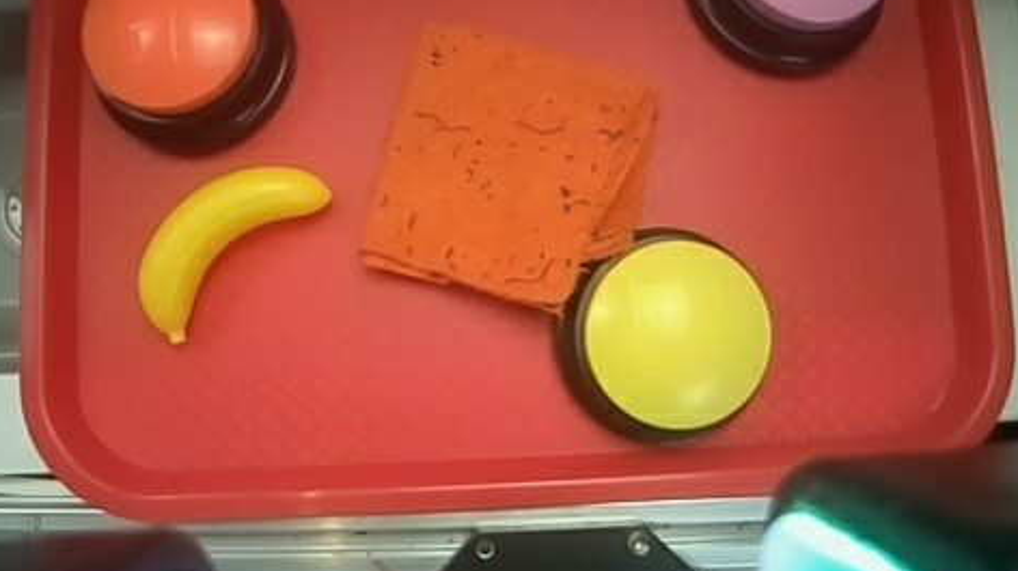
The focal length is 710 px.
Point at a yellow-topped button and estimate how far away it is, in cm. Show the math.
Location: (669, 335)
Edges: (675, 238), (675, 429)
Size in the image = 429 - 238 = 191 px
Physical size ~ 7.4 cm
Distance = focal length * physical size / size in the image = 710 * 7.4 / 191 = 27.5 cm
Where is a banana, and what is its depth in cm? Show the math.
Location: (221, 235)
Edges: (143, 309), (290, 169)
Size in the image = sqrt((290 - 143)**2 + (309 - 169)**2) = 203 px
Physical size ~ 8.1 cm
Distance = focal length * physical size / size in the image = 710 * 8.1 / 203 = 28.3 cm
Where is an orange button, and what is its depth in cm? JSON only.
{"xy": [180, 35], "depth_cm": 27.5}
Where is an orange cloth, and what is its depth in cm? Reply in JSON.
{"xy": [507, 166], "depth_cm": 28.9}
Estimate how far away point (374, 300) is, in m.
0.30
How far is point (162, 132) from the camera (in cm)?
29.2
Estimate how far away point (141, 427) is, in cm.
29.1
